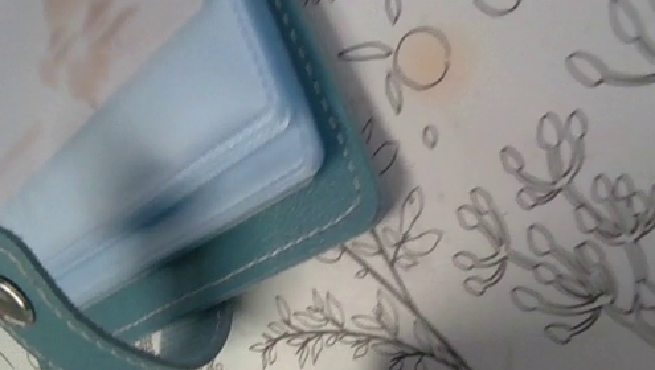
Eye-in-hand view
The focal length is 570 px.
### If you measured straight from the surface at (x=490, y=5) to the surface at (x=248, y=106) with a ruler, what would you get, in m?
0.039 m

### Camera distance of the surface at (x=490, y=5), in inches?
3.2 in

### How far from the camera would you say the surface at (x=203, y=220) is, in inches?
3.8 in

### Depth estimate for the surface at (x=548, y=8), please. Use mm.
76 mm

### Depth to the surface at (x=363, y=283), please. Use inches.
3.8 in

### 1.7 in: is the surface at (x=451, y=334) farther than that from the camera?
yes

